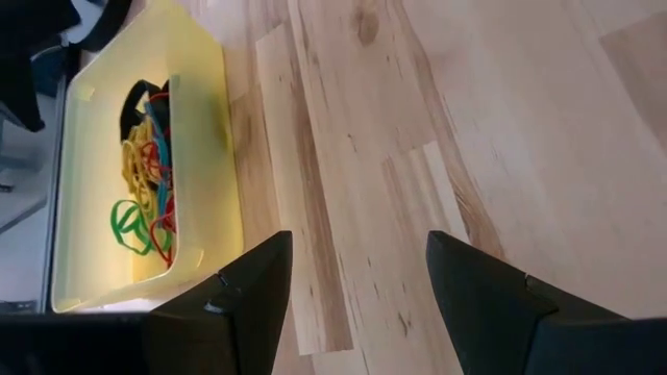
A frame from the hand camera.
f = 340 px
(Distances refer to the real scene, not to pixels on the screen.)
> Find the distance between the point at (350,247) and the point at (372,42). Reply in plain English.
The point at (350,247) and the point at (372,42) sit about 14.9 cm from each other.
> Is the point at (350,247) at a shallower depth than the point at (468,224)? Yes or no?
no
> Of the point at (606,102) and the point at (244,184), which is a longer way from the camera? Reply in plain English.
Looking at the point at (606,102) and the point at (244,184), the one further back is the point at (244,184).
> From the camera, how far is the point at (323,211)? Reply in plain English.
The z-distance from the camera to the point at (323,211) is 24.0 cm.
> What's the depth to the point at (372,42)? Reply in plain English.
The estimated depth of the point at (372,42) from the camera is 24.7 cm.
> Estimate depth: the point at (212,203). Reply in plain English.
Along the camera's viewing axis, the point at (212,203) is 25.5 cm out.
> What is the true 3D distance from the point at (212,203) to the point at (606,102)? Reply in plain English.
Going straight from the point at (212,203) to the point at (606,102) covers 25.0 cm.
